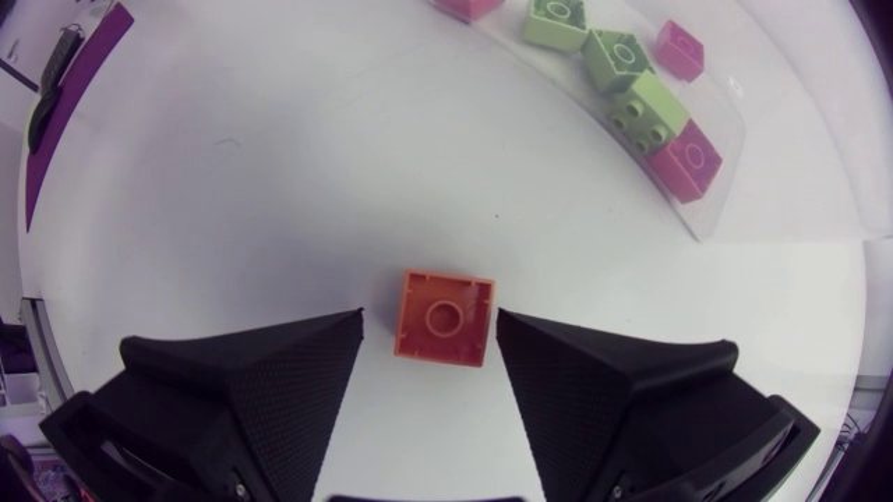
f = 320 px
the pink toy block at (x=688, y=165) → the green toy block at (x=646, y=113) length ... 0.033 m
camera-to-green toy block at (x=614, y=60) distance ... 0.122 m
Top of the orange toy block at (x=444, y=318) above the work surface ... 0.022 m
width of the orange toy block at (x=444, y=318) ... 0.031 m
